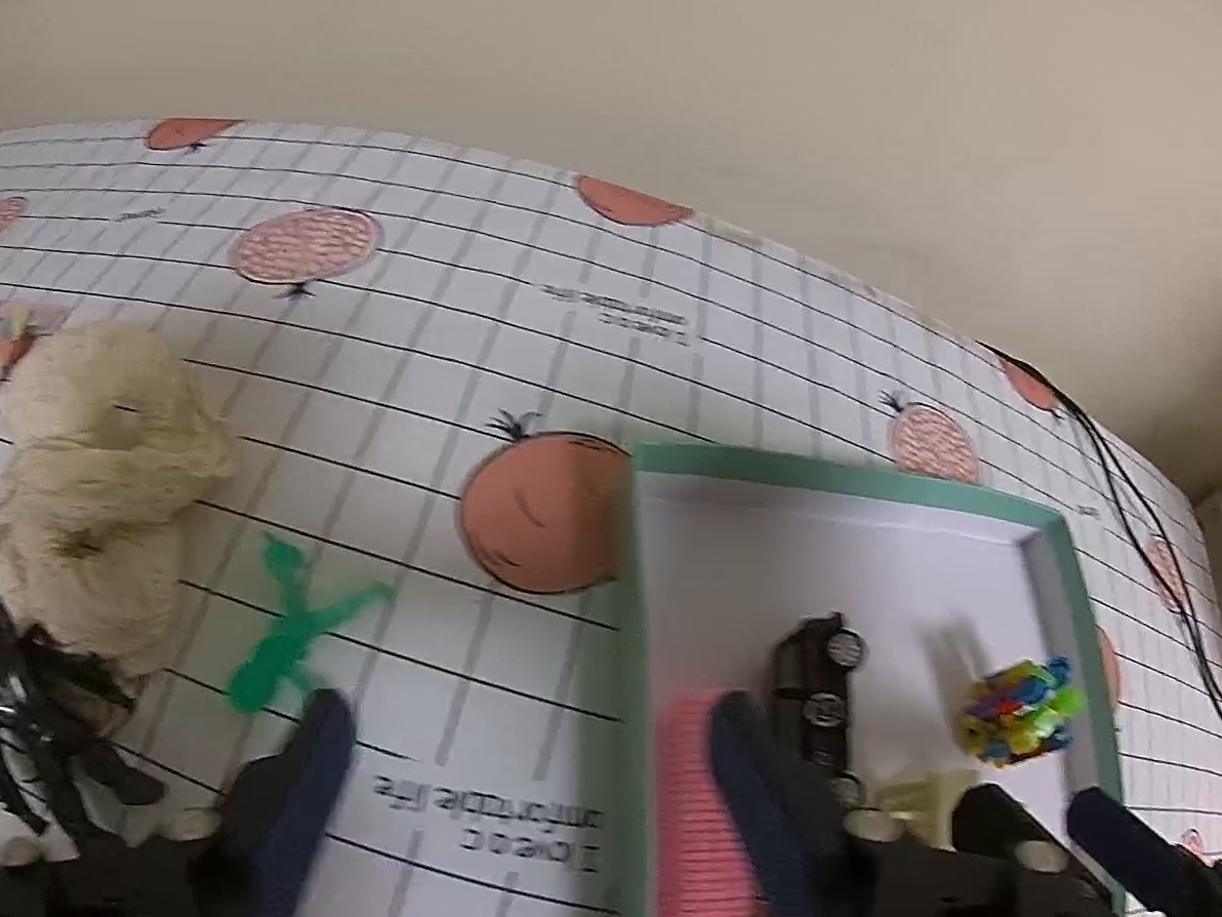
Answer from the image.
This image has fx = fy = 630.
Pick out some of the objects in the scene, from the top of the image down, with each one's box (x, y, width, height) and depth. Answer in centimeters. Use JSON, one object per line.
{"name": "green toy figure", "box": [227, 534, 166, 180], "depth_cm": 17.1}
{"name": "black toy car", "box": [770, 613, 96, 193], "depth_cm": 17.0}
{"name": "colorful plastic toy", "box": [956, 657, 130, 110], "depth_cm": 16.8}

